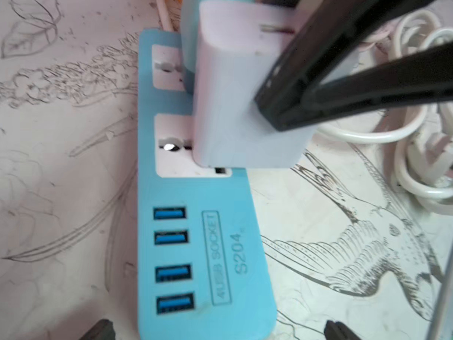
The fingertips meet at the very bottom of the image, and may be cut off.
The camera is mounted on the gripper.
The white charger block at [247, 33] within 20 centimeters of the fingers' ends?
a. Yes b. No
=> a
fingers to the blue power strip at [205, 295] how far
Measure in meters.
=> 0.016 meters
